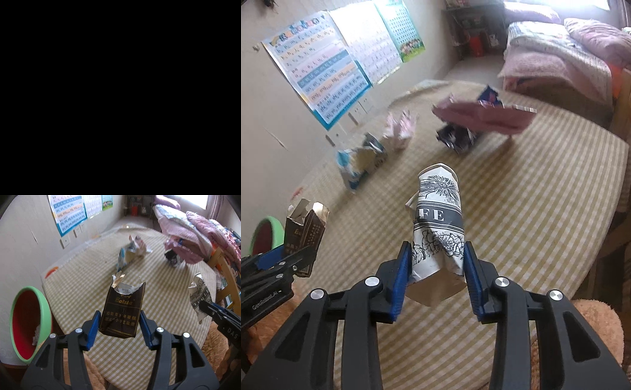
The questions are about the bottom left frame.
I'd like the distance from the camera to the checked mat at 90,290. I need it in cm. 21.4 centimeters
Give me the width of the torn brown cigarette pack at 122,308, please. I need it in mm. 44 millimeters
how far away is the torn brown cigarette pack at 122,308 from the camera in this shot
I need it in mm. 110 millimeters
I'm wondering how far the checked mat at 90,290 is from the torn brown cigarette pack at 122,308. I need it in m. 0.128 meters
